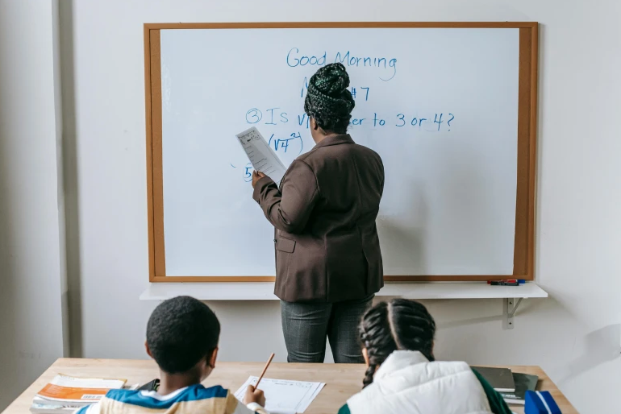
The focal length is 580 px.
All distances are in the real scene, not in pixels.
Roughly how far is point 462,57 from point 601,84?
0.60 m

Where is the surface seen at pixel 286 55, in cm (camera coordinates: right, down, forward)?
(-10, -64, 244)

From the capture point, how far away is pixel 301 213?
6.16ft

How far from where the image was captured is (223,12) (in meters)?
2.45

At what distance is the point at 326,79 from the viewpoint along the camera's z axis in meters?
1.95

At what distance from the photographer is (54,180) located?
97.4 inches

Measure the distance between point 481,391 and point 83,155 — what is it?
2.01 metres

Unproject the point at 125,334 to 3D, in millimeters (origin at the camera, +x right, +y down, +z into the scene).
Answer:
(-829, 573, 2624)

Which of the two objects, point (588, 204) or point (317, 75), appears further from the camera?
point (588, 204)

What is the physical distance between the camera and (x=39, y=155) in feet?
8.09

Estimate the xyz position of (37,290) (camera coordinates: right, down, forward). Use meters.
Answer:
(-1.18, 0.36, 2.53)

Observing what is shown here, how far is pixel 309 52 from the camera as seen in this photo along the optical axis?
2439 mm

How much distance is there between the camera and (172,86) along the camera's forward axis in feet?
8.09

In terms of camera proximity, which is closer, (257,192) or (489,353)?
(257,192)

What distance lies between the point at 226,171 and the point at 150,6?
760 mm

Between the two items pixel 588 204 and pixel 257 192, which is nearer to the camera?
pixel 257 192

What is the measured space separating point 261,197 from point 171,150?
25.7 inches

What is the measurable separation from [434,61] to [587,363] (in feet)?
4.91

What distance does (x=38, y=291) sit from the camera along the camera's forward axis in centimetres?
253

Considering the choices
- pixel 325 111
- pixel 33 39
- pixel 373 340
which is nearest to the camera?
pixel 373 340

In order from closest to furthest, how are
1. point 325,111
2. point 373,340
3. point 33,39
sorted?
point 373,340, point 325,111, point 33,39

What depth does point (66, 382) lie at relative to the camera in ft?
5.05

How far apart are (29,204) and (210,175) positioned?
779 mm
